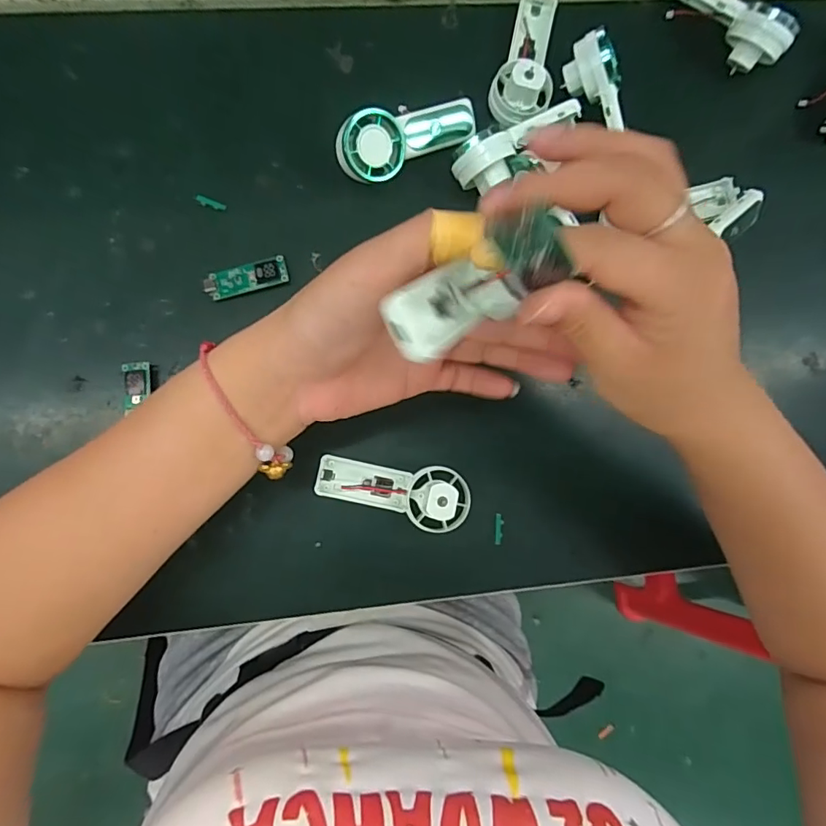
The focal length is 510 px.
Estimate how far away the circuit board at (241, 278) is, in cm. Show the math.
Opposite edges: (202, 290), (287, 268)
Real span ~ 5.6 cm
Apparent span = sqrt((287 - 202)**2 + (290 - 268)**2) = 88 px
Depth = focal length * real span / apparent span = 510 * 5.6 / 88 = 32.5 cm
